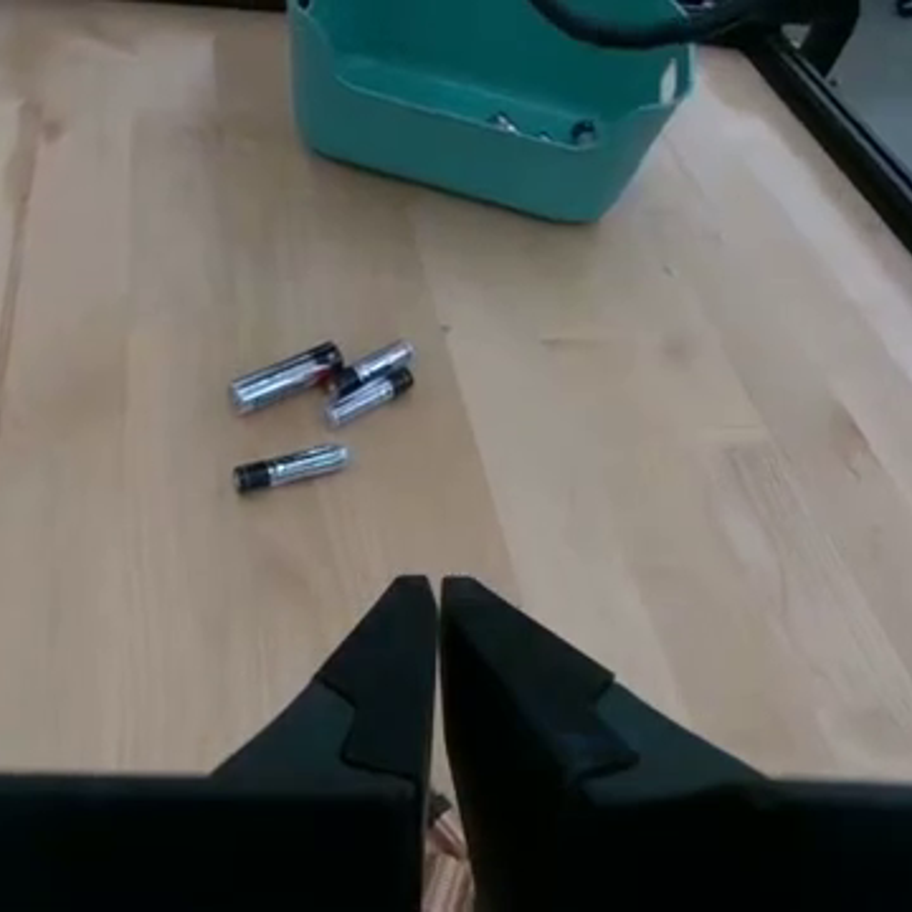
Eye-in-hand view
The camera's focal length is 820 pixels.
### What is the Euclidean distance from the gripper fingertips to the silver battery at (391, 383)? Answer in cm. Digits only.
24.0

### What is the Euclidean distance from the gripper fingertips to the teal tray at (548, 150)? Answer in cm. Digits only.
34.6

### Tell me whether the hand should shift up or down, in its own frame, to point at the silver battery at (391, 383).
down

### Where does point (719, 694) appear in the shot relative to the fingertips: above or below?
below

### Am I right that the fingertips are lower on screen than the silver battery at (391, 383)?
yes

